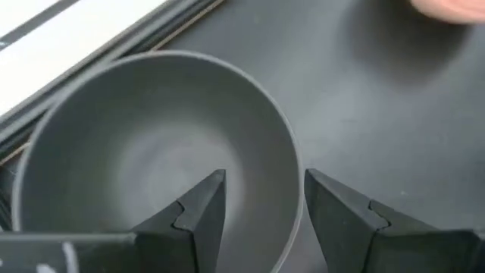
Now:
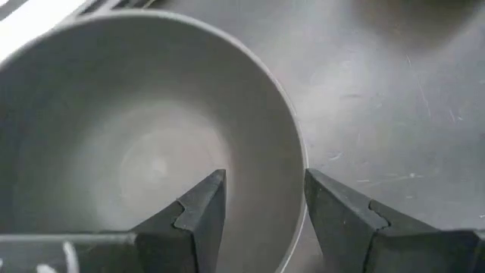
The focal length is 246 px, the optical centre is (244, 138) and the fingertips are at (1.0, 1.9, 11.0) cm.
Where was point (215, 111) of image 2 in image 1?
[225, 128]
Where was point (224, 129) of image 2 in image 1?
[235, 145]
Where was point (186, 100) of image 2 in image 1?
[203, 118]
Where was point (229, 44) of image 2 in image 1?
[237, 76]
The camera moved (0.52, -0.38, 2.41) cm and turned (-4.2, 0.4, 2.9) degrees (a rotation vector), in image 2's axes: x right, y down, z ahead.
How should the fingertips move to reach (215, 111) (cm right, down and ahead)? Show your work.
In image 1: (225, 128)
Lens distortion: small
Corrected for the turn = (225, 128) rotated by (4.2, -0.4, -2.9) degrees = (222, 111)
Disparity in x = 222 − 215 = 7 px, too small to triangulate
Depth by eye ≈ 15.5 cm
Right of the camera = (x − centre x) × depth ÷ focal length = (215 − 244) × 15.5 ÷ 246 = -1.8 cm
Down from the camera = (y − centre y) × depth ÷ focal length = (111 − 138) × 15.5 ÷ 246 = -1.7 cm
From the fingertips = (right, down, depth) − fingertips = (-1.8, -1.7, 15.5) − (1.0, 1.9, 11.0) = (-2.8, -3.6, 4.5) cm
Is that point where the fingertips would close? no
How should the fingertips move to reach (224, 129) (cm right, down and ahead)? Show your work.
In image 1: (235, 145)
Lens distortion: small
Corrected for the turn = (235, 145) rotated by (4.2, -0.4, -2.9) degrees = (233, 127)
Disparity in x = 233 − 224 = 9 px, too small to triangulate
Depth by eye ≈ 15.7 cm
Right of the camera = (x − centre x) × depth ÷ focal length = (224 − 244) × 15.7 ÷ 246 = -1.3 cm
Down from the camera = (y − centre y) × depth ÷ focal length = (129 − 138) × 15.7 ÷ 246 = -0.6 cm
From the fingertips = (right, down, depth) − fingertips = (-1.3, -0.6, 15.7) − (1.0, 1.9, 11.0) = (-2.3, -2.5, 4.7) cm
Is that point where the fingertips would close? no
